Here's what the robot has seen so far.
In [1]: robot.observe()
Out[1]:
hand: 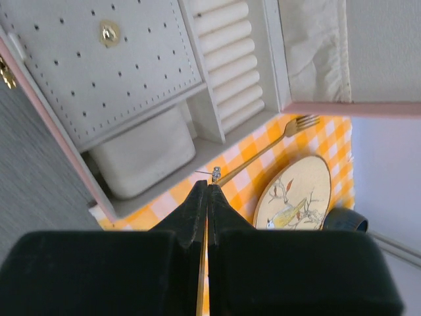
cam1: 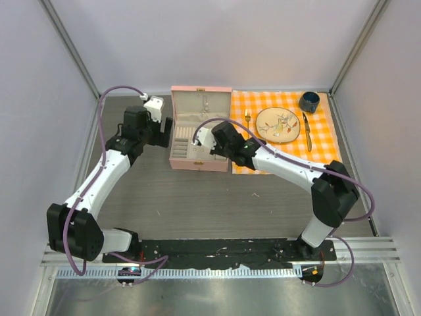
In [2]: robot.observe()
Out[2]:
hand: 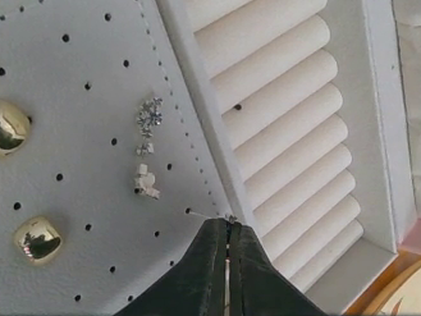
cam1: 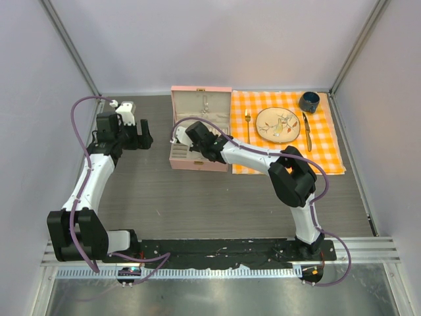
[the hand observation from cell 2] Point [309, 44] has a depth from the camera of 0.173 metres.
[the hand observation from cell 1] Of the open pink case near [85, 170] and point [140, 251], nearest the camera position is point [140, 251].
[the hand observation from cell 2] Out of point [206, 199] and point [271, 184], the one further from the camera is point [271, 184].
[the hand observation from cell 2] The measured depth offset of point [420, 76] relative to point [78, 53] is 0.067 metres.
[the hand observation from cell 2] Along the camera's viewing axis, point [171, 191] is 0.146 metres out.
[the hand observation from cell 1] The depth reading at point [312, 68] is 0.216 metres.
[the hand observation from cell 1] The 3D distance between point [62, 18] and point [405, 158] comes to 0.580 metres.
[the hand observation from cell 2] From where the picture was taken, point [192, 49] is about 0.135 metres away.
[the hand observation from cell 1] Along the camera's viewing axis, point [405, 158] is 0.489 metres out.
